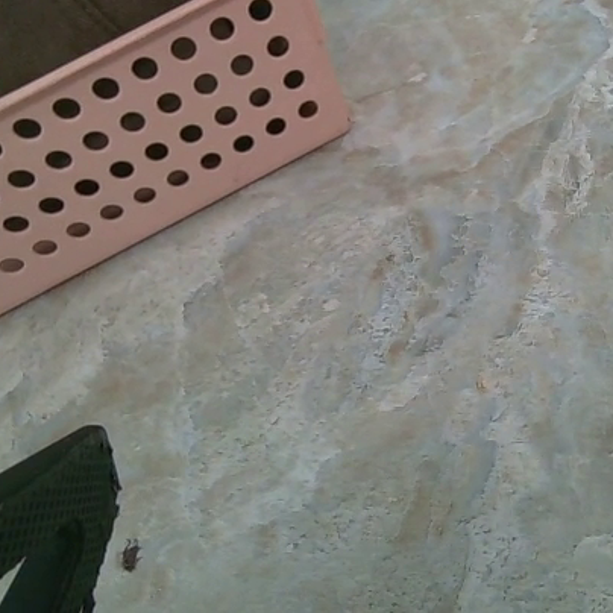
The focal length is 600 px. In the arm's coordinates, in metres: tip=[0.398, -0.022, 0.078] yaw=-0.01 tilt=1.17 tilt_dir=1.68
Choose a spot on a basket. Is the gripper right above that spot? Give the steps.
Basket: pixel (135, 143)
Going straight down, the gripper lands at: (472, 557)
Error right in the picture ≈ -0.106 m
Error up in the picture ≈ 0.136 m
Picture right, in the arm's axes = (cos(yaw), sin(yaw)) = (cos(-0.01), sin(-0.01)) = (1.000, -0.010)
Picture up, in the arm's axes = (-sin(yaw), cos(yaw)) = (0.010, 1.000)
Move = error right * picture right + error up * picture up = -0.106 * (1.000, -0.010) + 0.136 * (0.010, 1.000) = (-0.105, 0.137) m
Target = tip + move = (0.398, -0.022) + (-0.105, 0.137) = (0.293, 0.115) m
Length of the move = sqrt((-0.105)^2 + 0.137^2) = 0.173 m
Lined up (within 0.02 m)? 0.173 >= 0.02, so no
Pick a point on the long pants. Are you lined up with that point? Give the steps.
Long pants: pixel (12, 8)
Going straight down, the gripper lands at: (472, 557)
Error right in the picture ≈ -0.130 m
Error up in the picture ≈ 0.160 m
Picture right, in the arm's axes = (cos(yaw), sin(yaw)) = (cos(-0.01), sin(-0.01)) = (1.000, -0.010)
Picture up, in the arm's axes = (-sin(yaw), cos(yaw)) = (0.010, 1.000)
Move = error right * picture right + error up * picture up = -0.130 * (1.000, -0.010) + 0.160 * (0.010, 1.000) = (-0.128, 0.161) m
Target = tip + move = (0.398, -0.022) + (-0.128, 0.161) = (0.270, 0.139) m
Length of the move = sqrt((-0.128)^2 + 0.161^2) = 0.206 m
Lined up (within 0.02 m)? 0.206 >= 0.02, so no
